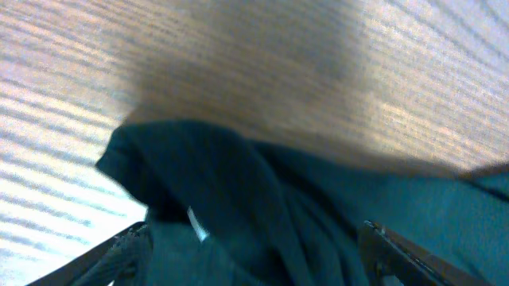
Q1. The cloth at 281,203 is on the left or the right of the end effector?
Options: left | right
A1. right

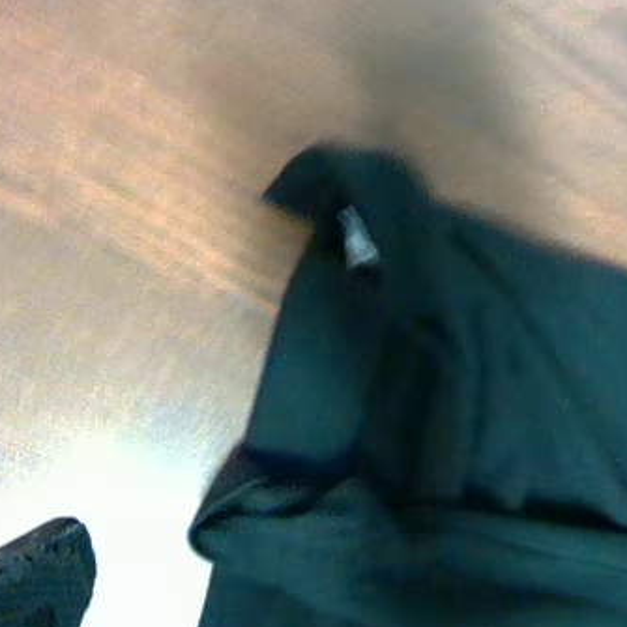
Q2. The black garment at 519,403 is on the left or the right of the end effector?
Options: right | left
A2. right

